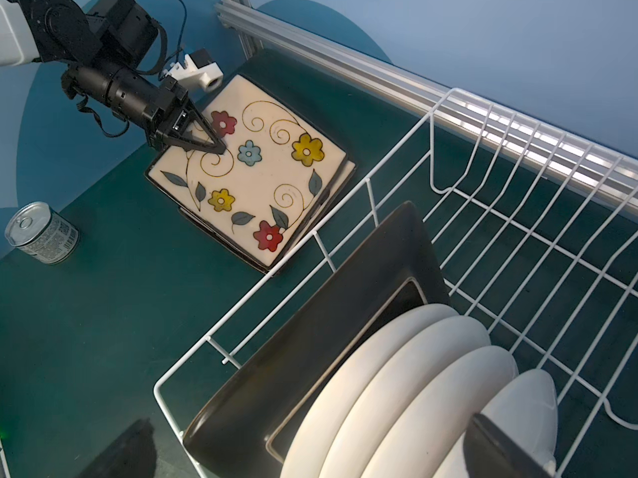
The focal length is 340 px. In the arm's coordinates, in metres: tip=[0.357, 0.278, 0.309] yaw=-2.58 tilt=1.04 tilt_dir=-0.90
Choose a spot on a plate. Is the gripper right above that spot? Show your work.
Plate: at (414, 448)
Spot straight below the gripper: (336, 449)
Gap right in the image ≈ 0.043 m
Gap up in the image ≈ -0.001 m
Image right, in the arm's axes = (cos(yaw), sin(yaw)) = (cos(-2.58), sin(-2.58)) = (-0.846, -0.533)
Image up, in the arm's axes = (-sin(yaw), cos(yaw)) = (0.533, -0.846)
Move = gap right × image right + gap up × image up = 0.043 × (-0.846, -0.533) + (-0.001) × (0.533, -0.846) = (-0.037, -0.022) m
Goal = tip + move = (0.357, 0.278) + (-0.037, -0.022) = (0.320, 0.256) m
Distance to move = √((-0.037)² + (-0.022)²) = 0.043 m
Lined up (within 0.02 m)? 0.043 ≥ 0.02, so no
